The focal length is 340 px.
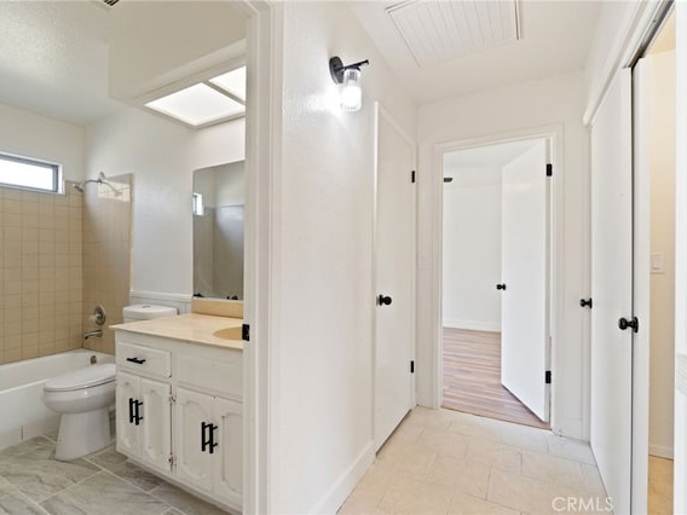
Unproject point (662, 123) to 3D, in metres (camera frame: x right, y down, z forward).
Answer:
(1.77, -0.74, 1.92)

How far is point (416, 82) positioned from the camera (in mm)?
2399

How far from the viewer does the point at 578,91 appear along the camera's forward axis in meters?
2.27

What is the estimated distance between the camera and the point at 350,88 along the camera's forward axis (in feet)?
4.99

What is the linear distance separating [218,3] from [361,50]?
0.74 metres

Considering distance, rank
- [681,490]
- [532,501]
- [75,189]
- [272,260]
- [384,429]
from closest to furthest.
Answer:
[681,490] → [272,260] → [532,501] → [384,429] → [75,189]

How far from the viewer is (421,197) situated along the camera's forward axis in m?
2.72

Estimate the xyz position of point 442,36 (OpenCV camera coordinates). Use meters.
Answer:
(0.55, -1.24, 1.90)

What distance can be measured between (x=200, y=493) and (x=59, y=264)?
2614mm

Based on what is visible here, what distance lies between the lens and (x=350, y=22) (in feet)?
5.64

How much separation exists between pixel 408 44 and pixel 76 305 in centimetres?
352

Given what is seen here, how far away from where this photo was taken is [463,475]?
1842mm

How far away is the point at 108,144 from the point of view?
2.99 metres

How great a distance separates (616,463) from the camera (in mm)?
1527

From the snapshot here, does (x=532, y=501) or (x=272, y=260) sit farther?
(x=532, y=501)

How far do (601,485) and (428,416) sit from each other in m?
1.03

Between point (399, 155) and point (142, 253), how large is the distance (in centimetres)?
221

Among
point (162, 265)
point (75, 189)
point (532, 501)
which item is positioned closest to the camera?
point (532, 501)

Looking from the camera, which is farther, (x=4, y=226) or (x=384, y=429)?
(x=4, y=226)

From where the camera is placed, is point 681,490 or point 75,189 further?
point 75,189

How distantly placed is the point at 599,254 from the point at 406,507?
1.66 metres

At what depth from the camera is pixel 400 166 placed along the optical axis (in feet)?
7.88

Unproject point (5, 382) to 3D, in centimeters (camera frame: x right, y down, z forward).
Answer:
(-264, 98, 257)
